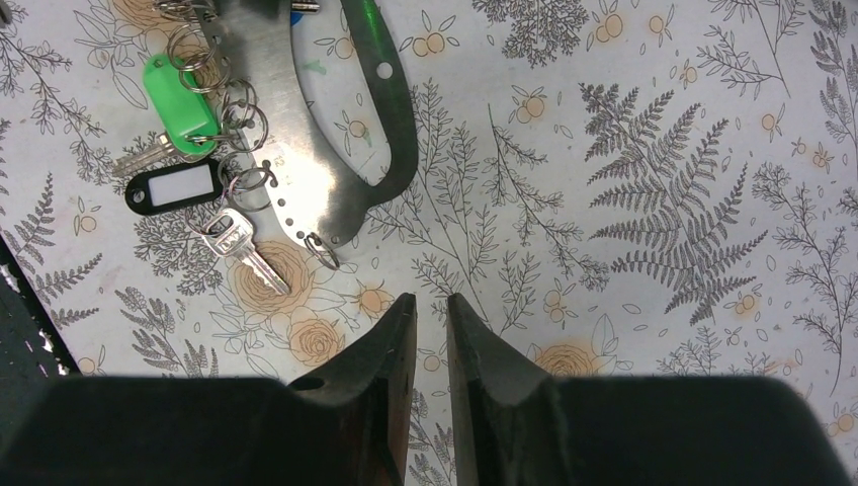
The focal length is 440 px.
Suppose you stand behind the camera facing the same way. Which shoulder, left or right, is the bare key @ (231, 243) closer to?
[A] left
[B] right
[A] left
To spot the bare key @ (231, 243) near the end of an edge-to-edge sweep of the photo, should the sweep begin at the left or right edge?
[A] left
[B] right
[B] right
